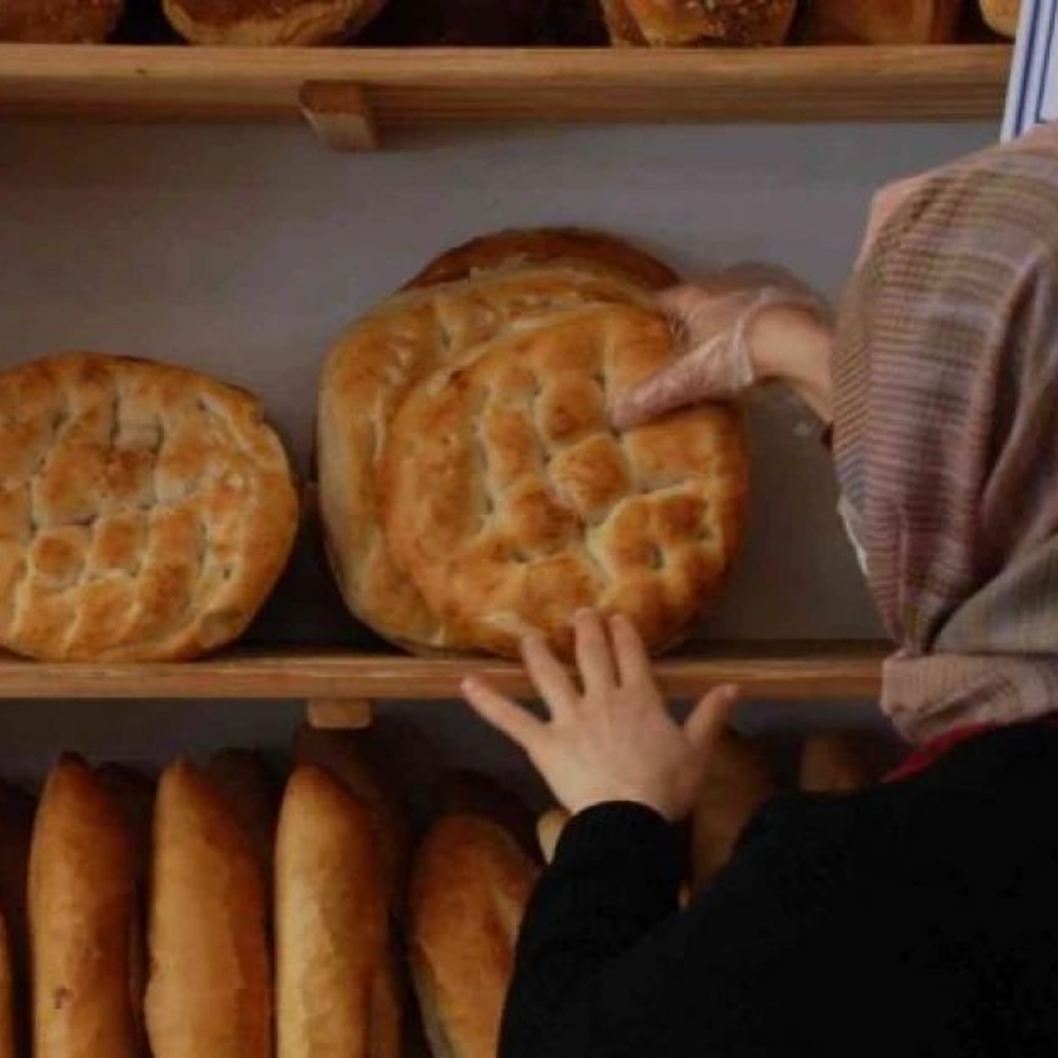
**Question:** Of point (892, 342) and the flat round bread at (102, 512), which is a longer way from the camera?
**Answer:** The flat round bread at (102, 512).

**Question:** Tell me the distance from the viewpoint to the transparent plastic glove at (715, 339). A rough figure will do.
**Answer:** ~2.0 meters.

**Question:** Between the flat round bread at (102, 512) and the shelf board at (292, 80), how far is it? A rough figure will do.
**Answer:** ~0.3 meters.

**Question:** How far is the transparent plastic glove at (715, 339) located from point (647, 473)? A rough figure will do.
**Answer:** ~0.1 meters.

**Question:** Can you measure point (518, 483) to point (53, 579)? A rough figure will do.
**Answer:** ~0.3 meters.

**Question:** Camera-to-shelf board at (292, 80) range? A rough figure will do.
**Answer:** ~1.9 meters.

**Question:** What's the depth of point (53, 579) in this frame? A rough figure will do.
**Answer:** ~2.0 meters.

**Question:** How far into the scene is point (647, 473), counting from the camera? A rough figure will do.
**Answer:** ~2.0 meters.

